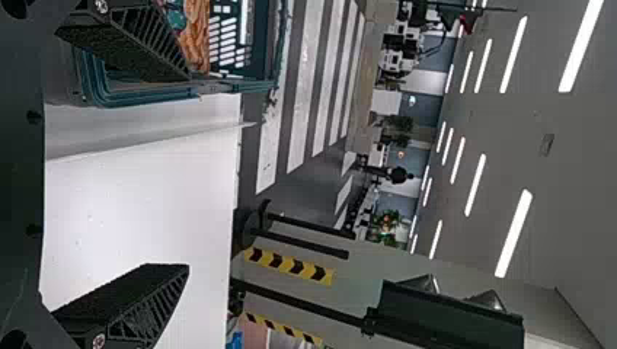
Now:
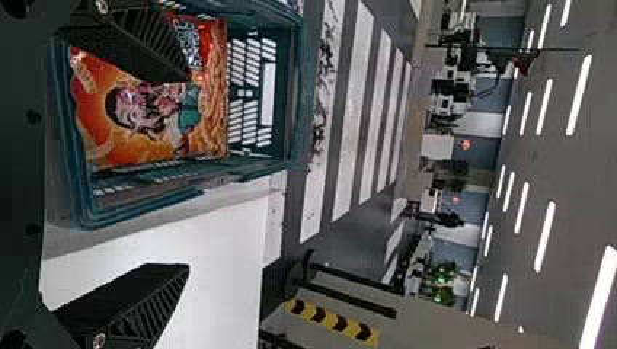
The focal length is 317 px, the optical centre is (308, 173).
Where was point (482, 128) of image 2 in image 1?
[427, 86]
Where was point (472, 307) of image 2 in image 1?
[411, 249]
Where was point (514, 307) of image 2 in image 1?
[446, 247]
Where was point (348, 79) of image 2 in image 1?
[303, 26]
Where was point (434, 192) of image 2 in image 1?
[381, 147]
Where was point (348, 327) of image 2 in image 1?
[304, 270]
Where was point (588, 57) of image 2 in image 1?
[524, 18]
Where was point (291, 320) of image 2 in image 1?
[250, 266]
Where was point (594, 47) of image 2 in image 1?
[530, 8]
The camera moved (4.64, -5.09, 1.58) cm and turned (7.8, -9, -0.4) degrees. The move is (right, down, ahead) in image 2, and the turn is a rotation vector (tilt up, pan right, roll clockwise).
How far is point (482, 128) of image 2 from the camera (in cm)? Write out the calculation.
Same point in image 1: (427, 86)
Lens distortion: small
Without the rotation = (427, 86) rotated by (-7.8, 9, 0.4) degrees = (484, 127)
Parallax in x = 484 - 482 = 2 px, too small to triangulate
Depth: about 1401.2 cm
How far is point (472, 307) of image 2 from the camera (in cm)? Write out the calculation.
Same point in image 1: (411, 249)
Lens distortion: small
Without the rotation = (411, 249) rotated by (-7.8, 9, 0.4) degrees = (475, 305)
Parallax in x = 475 - 472 = 3 px, too small to triangulate
Depth: about 1079.1 cm
